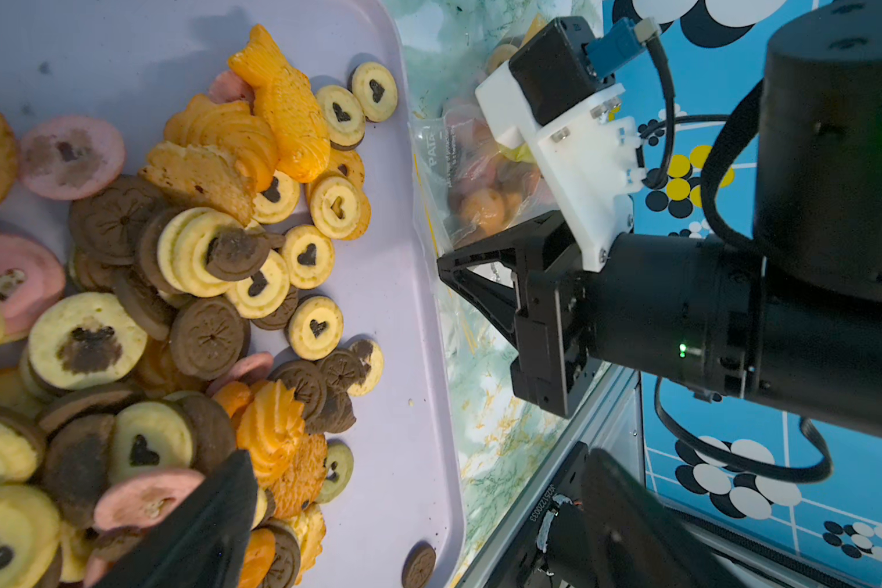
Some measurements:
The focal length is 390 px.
Align with the tray at pixel (x=96, y=19): left or right?
Left.
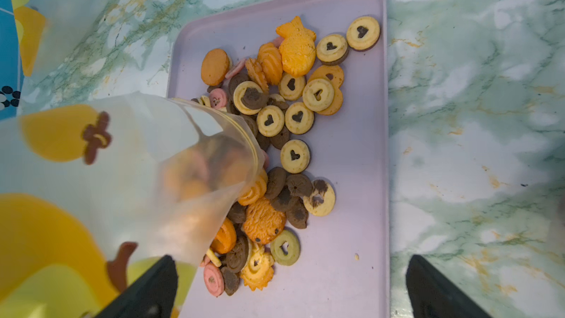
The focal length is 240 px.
Align with the lilac tray at pixel (x=322, y=307): left or right?
Right.
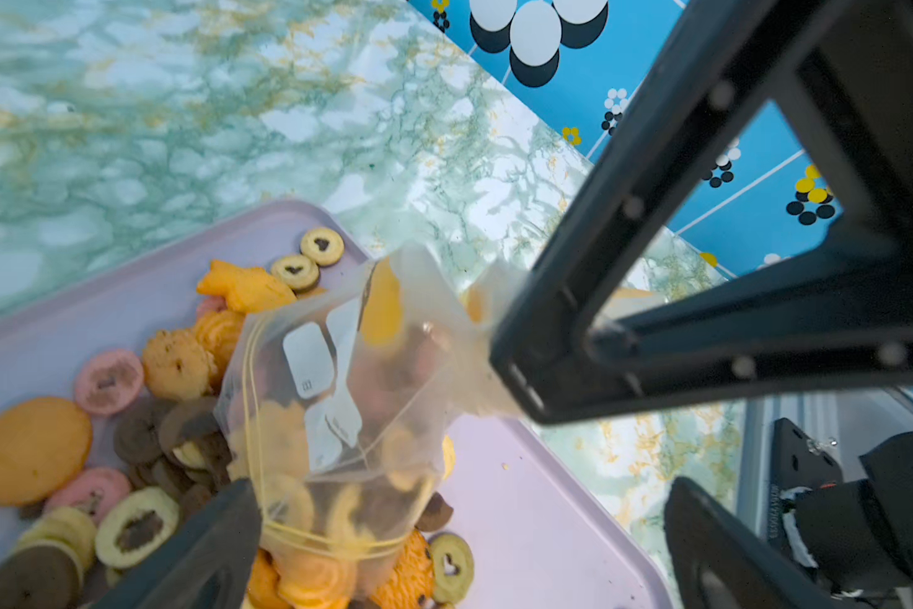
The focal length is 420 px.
Align with the lilac tray at pixel (x=564, y=569): left or right?
Right.
